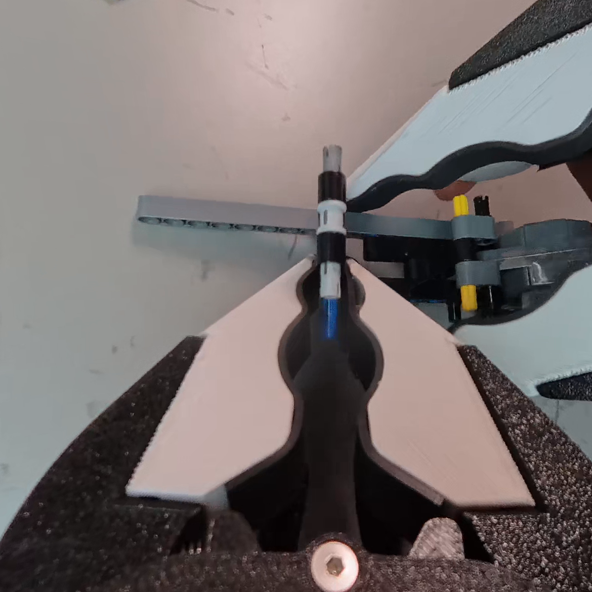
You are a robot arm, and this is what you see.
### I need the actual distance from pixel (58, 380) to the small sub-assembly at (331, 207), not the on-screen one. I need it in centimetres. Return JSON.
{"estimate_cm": 9.8}

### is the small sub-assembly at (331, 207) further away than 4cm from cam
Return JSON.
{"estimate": true}

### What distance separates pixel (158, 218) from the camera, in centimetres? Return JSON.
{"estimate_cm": 14.8}

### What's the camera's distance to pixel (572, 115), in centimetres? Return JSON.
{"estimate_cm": 9.7}

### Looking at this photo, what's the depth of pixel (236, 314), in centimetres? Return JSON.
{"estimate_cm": 10.8}

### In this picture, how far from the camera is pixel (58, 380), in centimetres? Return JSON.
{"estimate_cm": 13.1}

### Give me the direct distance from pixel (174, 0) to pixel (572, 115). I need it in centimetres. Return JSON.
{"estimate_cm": 16.0}

